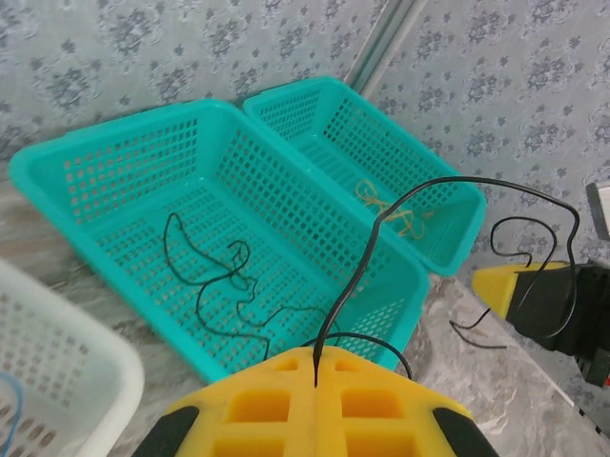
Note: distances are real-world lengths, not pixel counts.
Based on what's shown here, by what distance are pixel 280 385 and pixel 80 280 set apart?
36.7 cm

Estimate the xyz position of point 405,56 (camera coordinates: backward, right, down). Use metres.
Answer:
(-0.650, 0.168, -0.302)

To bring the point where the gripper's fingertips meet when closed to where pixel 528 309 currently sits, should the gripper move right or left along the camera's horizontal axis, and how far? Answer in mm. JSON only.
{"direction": "right", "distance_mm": 151}

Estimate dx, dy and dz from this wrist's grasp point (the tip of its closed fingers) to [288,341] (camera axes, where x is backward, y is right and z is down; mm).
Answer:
(-321, -25, 89)

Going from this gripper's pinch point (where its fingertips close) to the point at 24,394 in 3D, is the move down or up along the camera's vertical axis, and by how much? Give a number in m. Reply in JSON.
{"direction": "down", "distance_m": 0.091}

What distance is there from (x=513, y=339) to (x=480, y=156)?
0.298 m

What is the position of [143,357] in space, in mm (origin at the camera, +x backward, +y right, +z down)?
(-345, -154, 119)

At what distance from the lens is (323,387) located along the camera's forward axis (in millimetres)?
70

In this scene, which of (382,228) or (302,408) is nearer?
(302,408)

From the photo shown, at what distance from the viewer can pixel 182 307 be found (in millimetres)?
386

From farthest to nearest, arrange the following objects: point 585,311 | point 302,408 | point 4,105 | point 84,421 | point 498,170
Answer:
point 498,170
point 4,105
point 84,421
point 585,311
point 302,408

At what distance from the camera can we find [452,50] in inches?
23.47

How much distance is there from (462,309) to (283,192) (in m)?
0.336

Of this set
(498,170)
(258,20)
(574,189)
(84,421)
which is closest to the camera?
(84,421)

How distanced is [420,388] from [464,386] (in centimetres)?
48.4

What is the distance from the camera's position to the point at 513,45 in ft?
1.763

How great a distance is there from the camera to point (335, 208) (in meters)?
0.448

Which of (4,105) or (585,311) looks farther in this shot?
(4,105)

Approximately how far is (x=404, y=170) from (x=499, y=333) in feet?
1.005

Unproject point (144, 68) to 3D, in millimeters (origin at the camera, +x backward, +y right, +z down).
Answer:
(-420, -187, -183)

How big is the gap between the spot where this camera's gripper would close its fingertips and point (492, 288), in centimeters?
22.7

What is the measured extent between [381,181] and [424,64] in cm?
21.0

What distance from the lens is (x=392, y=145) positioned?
0.653m

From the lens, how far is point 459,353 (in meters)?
0.516

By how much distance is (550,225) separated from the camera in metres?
0.572

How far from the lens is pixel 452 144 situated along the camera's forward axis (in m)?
0.639

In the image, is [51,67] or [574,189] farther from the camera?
[574,189]
